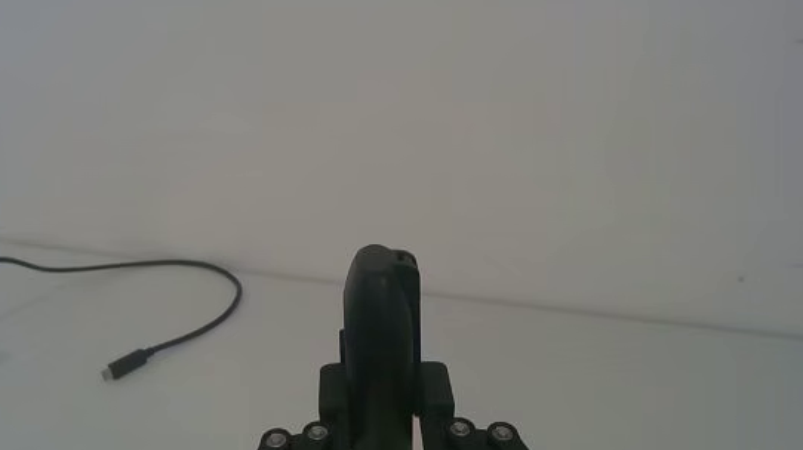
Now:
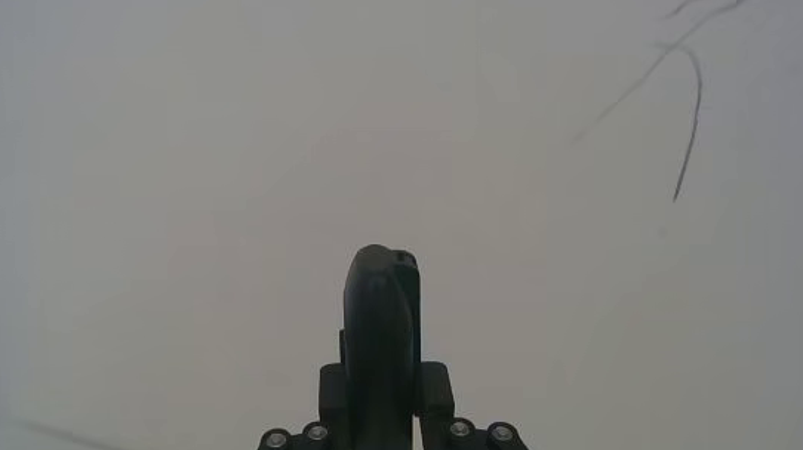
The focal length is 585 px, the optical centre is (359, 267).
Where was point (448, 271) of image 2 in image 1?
[298, 13]
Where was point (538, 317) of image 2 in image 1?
[386, 57]
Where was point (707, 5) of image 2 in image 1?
out of view
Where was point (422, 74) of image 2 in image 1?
out of view
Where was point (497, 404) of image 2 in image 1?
[350, 149]
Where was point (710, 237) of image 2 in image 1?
out of view
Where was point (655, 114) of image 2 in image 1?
out of view
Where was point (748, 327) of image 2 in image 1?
[569, 56]
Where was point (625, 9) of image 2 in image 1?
out of view
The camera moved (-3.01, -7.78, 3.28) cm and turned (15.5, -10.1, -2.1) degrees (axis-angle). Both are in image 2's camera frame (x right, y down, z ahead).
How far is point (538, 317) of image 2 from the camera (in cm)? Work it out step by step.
Match in image 1: (386, 57)
Lens distortion: small
Without the rotation = (386, 57) rotated by (-15.5, 10.1, 2.1) degrees = (492, 224)
Parallax in y = 224 - 317 = -93 px
Pixels from centre = 224 - 267 = -43 px
Depth = (focal length · move down - pixels from centre · move ahead) / parallax = (585 · (-7.78) - (-43) · 3.28) / (-93) = (-4551.3 - (-141.04)) / (-93) = -4410.26 / (-93) = 47.4 cm
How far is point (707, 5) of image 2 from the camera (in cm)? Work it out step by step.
Match in image 1: out of view, so can't triangulate
Depth ≈ 38.4 cm
